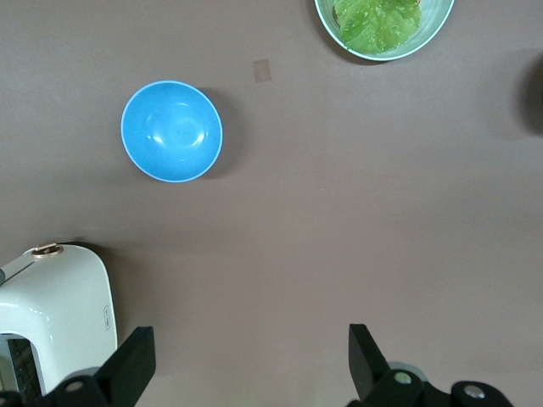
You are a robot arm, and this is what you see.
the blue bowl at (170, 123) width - 131 millimetres
